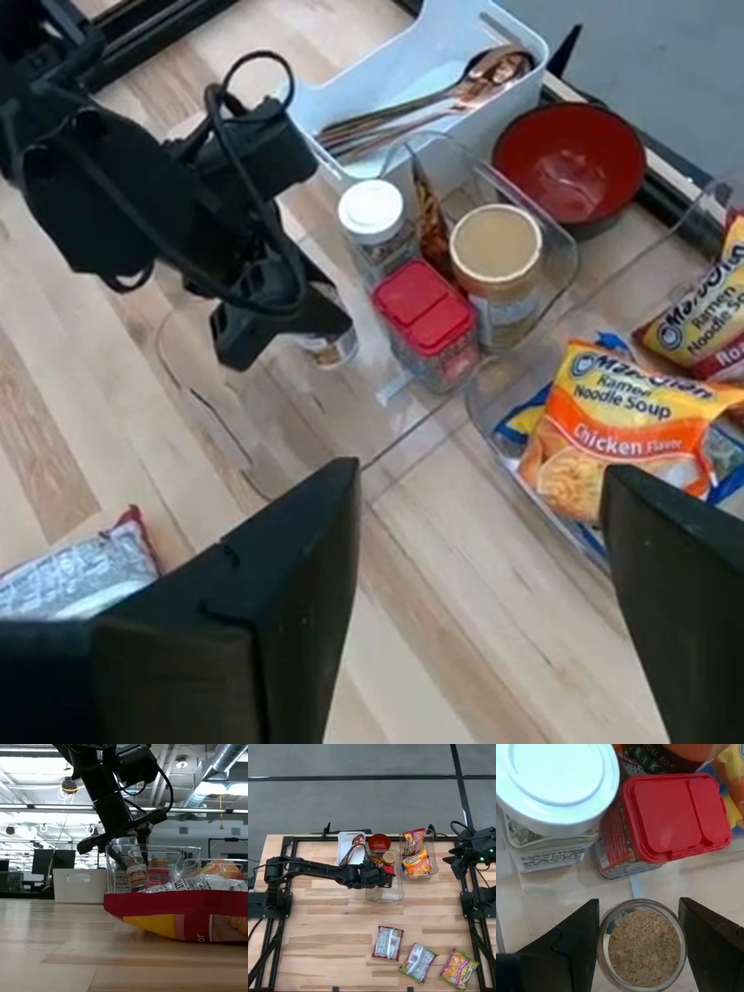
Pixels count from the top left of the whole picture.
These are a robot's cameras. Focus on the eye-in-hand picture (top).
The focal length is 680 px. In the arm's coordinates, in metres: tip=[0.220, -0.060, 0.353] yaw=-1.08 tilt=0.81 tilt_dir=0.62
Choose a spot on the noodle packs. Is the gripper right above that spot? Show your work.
Noodle packs: at (628, 422)
Spot straight below the gripper: (515, 641)
Offset right in the image ≈ 0.072 m
Offset up in the image ≈ 0.112 m
Image right, in the arm's axes = (cos(yaw), sin(yaw)) = (cos(-1.08), sin(-1.08)) = (0.471, -0.882)
Image up, in the arm's axes = (-sin(yaw), cos(yaw)) = (0.882, 0.471)
Move = offset right * image right + offset up * image up = 0.072 * (0.471, -0.882) + 0.112 * (0.882, 0.471) = (0.133, -0.011) m
Goal = tip + move = (0.220, -0.060) + (0.133, -0.011) = (0.353, -0.071) m
Length of the move = sqrt(0.133^2 + (-0.011)^2) = 0.133 m
Lined up (within 0.02 m)? 0.133 >= 0.02, so no
